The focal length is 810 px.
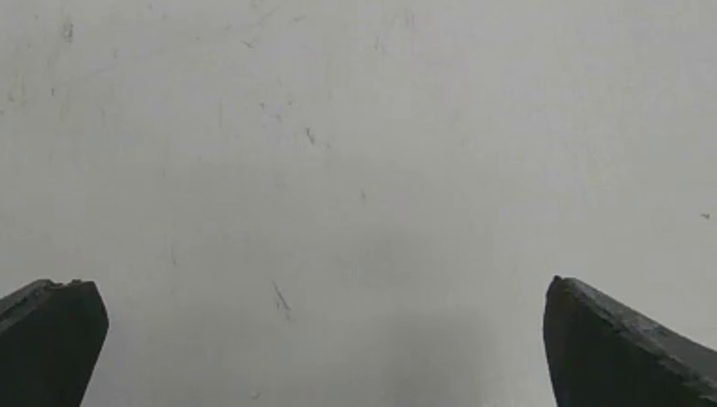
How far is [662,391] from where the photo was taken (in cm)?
10.1

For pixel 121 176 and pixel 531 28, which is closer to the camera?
pixel 121 176

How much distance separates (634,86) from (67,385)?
0.17 metres

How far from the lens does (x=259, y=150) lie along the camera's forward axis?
0.22m

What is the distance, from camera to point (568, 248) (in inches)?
8.31

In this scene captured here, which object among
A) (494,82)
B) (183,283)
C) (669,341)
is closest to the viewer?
(669,341)

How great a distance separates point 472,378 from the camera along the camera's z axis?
19.9 cm

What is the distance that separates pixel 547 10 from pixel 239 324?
4.93 inches

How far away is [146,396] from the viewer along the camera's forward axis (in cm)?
19.4

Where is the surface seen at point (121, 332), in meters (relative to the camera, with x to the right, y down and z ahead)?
(-0.060, 0.032, 0.199)

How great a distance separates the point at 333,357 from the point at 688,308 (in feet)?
0.31

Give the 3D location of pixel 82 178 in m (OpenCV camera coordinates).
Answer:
(-0.074, -0.007, 0.211)

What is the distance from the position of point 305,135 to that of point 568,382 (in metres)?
0.11

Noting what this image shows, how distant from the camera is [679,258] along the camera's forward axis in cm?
21.2

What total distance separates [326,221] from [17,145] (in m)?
0.09

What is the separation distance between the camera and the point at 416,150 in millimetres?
218

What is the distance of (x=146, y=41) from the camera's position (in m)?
0.23

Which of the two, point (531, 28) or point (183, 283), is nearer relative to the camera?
point (183, 283)

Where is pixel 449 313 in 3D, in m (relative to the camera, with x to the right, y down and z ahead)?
(0.023, 0.028, 0.204)

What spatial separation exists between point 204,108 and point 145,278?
50 millimetres

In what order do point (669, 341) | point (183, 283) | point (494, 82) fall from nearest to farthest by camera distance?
point (669, 341) < point (183, 283) < point (494, 82)

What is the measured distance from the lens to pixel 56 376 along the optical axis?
0.435ft

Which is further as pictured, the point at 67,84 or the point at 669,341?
the point at 67,84
